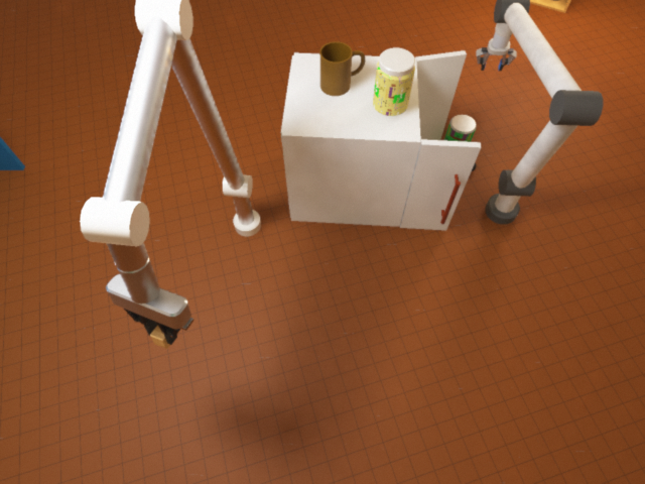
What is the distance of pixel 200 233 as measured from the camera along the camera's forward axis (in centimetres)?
127.1

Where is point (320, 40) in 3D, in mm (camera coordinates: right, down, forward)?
(-5, -718, 1682)

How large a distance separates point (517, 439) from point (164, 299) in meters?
0.798

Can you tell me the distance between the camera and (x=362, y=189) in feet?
3.764

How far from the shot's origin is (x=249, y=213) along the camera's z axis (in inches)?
47.42

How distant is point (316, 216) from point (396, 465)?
62.7 centimetres

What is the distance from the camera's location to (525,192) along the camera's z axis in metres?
1.169

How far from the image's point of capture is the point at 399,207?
1202 millimetres

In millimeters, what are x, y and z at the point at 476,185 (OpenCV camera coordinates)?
(441, -163, 1351)

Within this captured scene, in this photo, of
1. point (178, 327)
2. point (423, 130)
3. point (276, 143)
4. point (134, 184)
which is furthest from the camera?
point (276, 143)

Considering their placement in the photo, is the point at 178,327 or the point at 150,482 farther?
the point at 150,482

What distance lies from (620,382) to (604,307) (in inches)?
7.27

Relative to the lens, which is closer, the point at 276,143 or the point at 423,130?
the point at 423,130

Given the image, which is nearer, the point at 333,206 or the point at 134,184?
the point at 134,184

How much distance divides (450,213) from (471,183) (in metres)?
0.208

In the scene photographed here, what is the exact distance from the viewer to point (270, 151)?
1.417 meters

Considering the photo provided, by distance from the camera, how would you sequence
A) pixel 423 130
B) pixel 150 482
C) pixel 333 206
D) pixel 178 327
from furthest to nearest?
pixel 423 130 → pixel 333 206 → pixel 150 482 → pixel 178 327

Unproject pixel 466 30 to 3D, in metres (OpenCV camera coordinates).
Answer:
(0.521, -0.766, 1.708)

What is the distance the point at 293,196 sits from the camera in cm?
119.2

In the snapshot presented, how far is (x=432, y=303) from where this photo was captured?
1165 mm

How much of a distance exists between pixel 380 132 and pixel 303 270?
0.407m

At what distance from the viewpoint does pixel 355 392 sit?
1.055 m

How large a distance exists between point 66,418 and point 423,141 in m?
0.979
